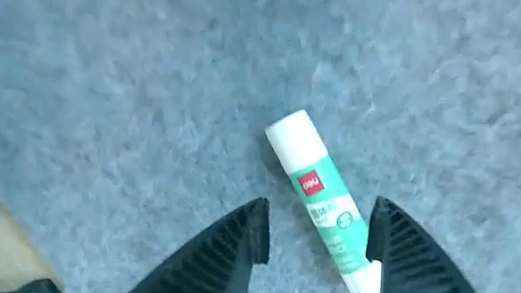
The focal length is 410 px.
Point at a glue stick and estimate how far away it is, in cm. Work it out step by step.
Location: (294, 139)
Opposite edges: (310, 217), (350, 196)
Size in pixels = sqrt((350 - 310)^2 + (217 - 196)^2) = 45 px
Physical size ≈ 1.9 cm
Depth = focal length * physical size / size in pixels = 410 * 1.9 / 45 = 17.3 cm
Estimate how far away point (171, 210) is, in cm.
18.3
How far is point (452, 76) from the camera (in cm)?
18.6
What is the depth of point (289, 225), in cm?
18.3
